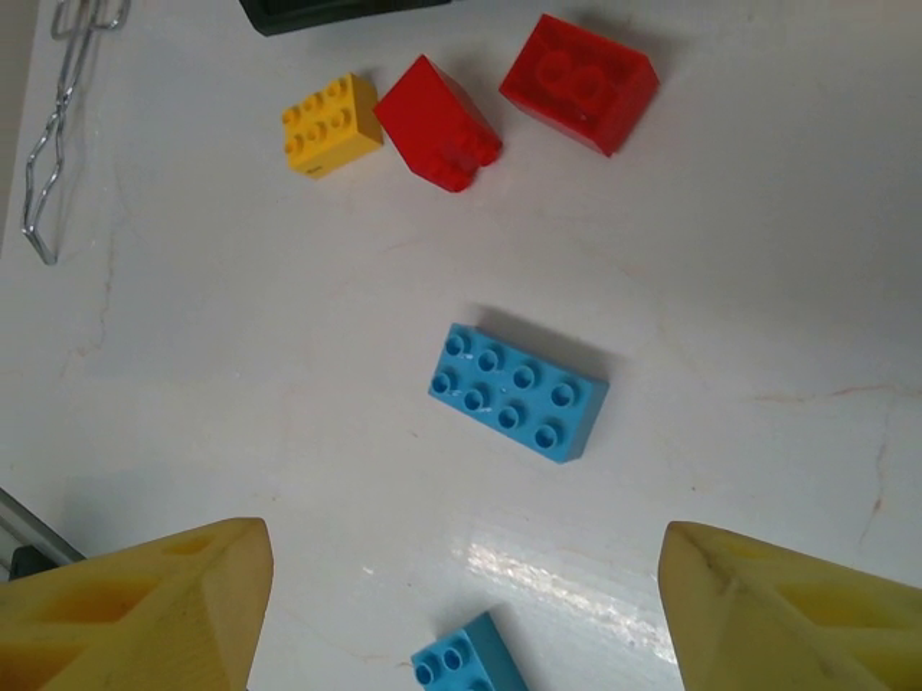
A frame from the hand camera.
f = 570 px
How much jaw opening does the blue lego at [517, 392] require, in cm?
It's about 3.1 cm across.
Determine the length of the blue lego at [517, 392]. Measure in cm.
Best guess, 6.5 cm.
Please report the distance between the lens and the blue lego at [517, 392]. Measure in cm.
I'd estimate 21.1 cm.
